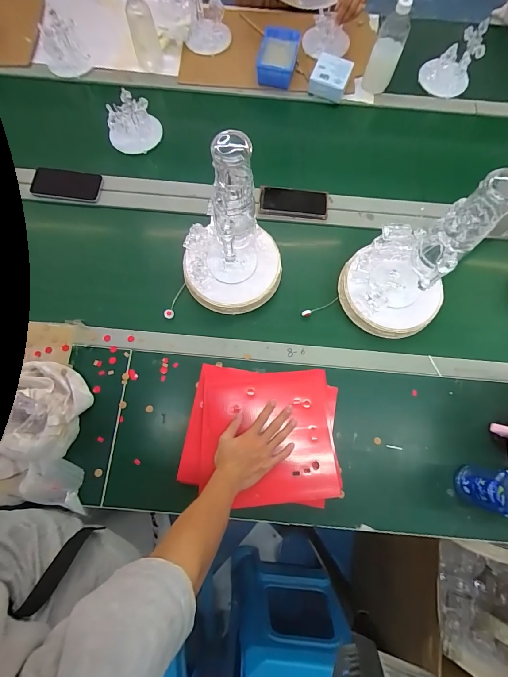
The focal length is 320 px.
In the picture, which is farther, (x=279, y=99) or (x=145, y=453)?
(x=279, y=99)

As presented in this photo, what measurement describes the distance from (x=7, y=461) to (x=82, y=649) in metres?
0.509

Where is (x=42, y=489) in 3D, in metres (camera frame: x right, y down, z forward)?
(-0.371, 0.265, 0.558)

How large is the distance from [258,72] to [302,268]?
503 mm

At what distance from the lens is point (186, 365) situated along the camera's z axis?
646 mm

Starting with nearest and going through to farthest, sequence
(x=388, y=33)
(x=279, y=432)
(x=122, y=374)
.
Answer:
1. (x=279, y=432)
2. (x=122, y=374)
3. (x=388, y=33)

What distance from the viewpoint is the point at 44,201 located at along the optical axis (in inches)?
29.19

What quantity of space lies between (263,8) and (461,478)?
4.272 ft

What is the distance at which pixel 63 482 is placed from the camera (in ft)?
1.878

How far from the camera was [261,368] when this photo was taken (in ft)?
2.143

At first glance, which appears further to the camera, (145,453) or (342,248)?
(342,248)

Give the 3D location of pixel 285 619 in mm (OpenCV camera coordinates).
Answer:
(97, 876, 992)

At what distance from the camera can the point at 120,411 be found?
62.1 cm

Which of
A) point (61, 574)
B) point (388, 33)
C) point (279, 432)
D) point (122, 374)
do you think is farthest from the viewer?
point (388, 33)

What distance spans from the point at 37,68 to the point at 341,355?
43.36 inches

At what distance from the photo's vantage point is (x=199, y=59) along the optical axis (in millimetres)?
881

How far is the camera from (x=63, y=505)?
1.858 ft

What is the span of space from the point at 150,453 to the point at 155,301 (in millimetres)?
312

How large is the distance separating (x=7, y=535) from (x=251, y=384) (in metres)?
0.426

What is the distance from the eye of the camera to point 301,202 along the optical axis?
746 mm

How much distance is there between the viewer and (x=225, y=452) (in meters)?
0.551

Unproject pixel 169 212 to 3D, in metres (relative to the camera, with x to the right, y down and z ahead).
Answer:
(-0.198, -0.297, 0.747)
